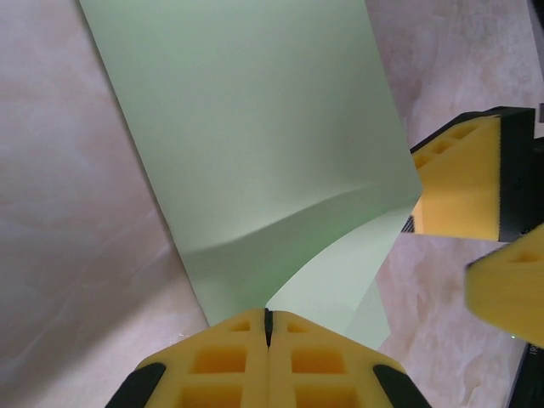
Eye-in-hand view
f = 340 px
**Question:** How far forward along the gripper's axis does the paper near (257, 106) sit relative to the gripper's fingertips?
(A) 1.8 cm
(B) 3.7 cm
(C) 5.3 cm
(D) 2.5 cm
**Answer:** C

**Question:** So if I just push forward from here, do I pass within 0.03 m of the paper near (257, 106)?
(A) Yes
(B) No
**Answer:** B

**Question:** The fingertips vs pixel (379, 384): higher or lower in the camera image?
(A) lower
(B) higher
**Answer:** B

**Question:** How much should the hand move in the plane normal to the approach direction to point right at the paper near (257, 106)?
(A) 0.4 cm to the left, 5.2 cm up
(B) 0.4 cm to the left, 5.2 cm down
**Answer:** A

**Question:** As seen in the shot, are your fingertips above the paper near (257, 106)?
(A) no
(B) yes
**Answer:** A

